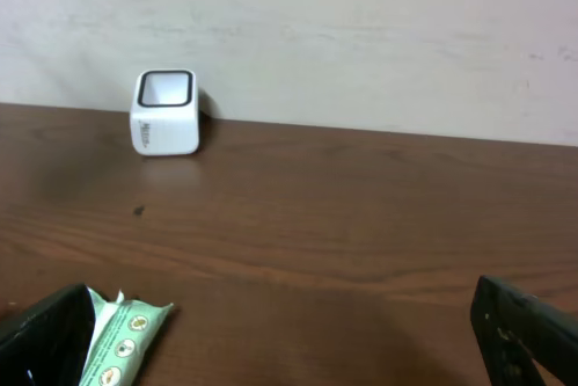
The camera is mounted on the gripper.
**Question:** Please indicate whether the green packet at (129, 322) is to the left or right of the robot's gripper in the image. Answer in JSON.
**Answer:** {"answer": "left"}

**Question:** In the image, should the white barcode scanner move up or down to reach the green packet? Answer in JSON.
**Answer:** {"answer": "down"}

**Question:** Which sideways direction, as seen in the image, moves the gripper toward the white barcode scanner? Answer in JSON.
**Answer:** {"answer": "left"}

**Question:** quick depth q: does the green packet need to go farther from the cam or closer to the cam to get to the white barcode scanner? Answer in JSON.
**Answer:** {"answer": "farther"}

